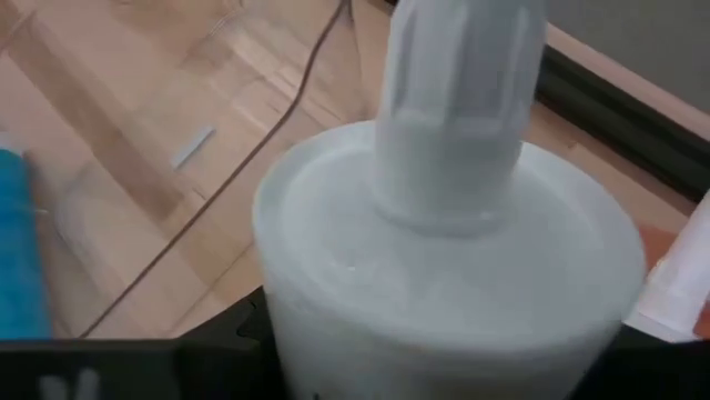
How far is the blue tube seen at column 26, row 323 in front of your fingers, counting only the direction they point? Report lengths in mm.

around 94mm

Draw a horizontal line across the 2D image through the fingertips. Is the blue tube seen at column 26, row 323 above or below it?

below

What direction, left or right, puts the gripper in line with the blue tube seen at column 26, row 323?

left

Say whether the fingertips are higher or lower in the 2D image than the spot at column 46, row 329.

higher

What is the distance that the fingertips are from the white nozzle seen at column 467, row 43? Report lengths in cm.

around 7.3cm

